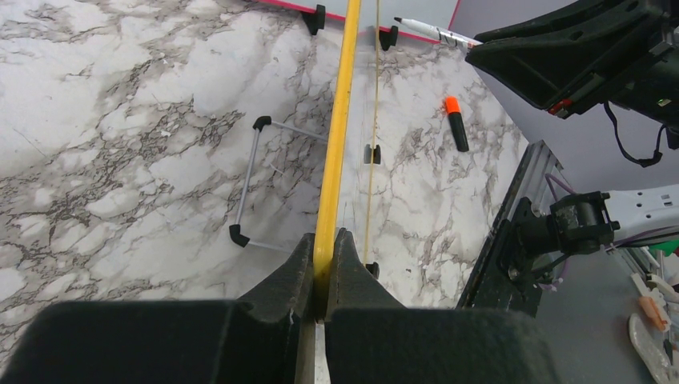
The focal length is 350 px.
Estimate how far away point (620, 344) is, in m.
0.71
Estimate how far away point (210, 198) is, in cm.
34.6
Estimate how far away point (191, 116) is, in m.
0.36
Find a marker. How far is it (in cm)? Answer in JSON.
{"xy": [451, 102], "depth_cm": 64.0}
